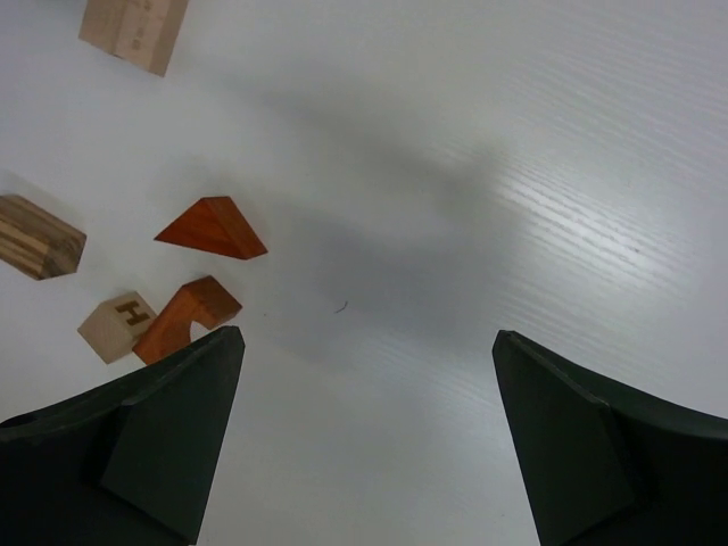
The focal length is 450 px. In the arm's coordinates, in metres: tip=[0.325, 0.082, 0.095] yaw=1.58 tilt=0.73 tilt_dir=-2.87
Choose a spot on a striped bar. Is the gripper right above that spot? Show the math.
Striped bar: pixel (34, 238)
Going straight down, the gripper lands at: (409, 286)
Offset right in the picture ≈ -0.226 m
Offset up in the picture ≈ 0.028 m
Picture right, in the arm's axes = (cos(yaw), sin(yaw)) = (cos(1.58), sin(1.58)) = (-0.009, 1.000)
Picture up, in the arm's axes = (-sin(yaw), cos(yaw)) = (-1.000, -0.009)
Move = offset right * picture right + offset up * picture up = -0.226 * (-0.009, 1.000) + 0.028 * (-1.000, -0.009) = (-0.026, -0.226) m
New position = tip + move = (0.325, 0.082) + (-0.026, -0.226) = (0.299, -0.144) m
Length of the move = sqrt((-0.026)^2 + (-0.226)^2) = 0.227 m
Lined up (within 0.02 m)? 0.227 >= 0.02, so no
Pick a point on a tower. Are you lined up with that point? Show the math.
Tower: pixel (131, 27)
Going straight down, the gripper lands at: (409, 286)
Offset right in the picture ≈ -0.153 m
Offset up in the picture ≈ 0.145 m
Picture right, in the arm's axes = (cos(yaw), sin(yaw)) = (cos(1.58), sin(1.58)) = (-0.009, 1.000)
Picture up, in the arm's axes = (-sin(yaw), cos(yaw)) = (-1.000, -0.009)
Move = offset right * picture right + offset up * picture up = -0.153 * (-0.009, 1.000) + 0.145 * (-1.000, -0.009) = (-0.144, -0.154) m
New position = tip + move = (0.325, 0.082) + (-0.144, -0.154) = (0.181, -0.072) m
Length of the move = sqrt((-0.144)^2 + (-0.154)^2) = 0.211 m
Lined up (within 0.02 m)? 0.211 >= 0.02, so no
